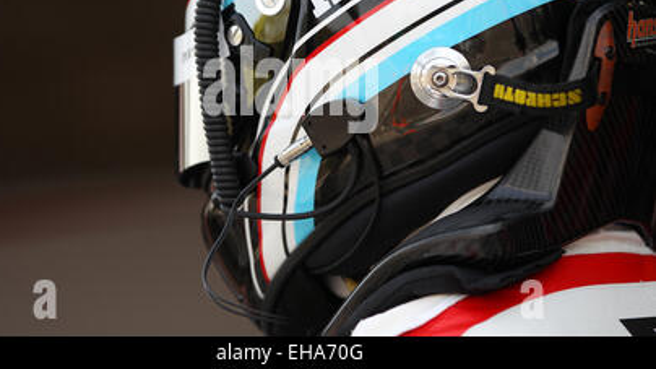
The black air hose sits 67.1 cm from the camera.
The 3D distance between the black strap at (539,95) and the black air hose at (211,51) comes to 20.5 cm.
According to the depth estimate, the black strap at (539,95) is 60.3 cm from the camera.
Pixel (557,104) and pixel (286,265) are 19.8 cm apart.
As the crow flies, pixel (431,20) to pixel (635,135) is 14.6 cm.
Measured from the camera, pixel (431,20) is 61.9 cm away.
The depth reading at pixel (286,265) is 67.4 cm.
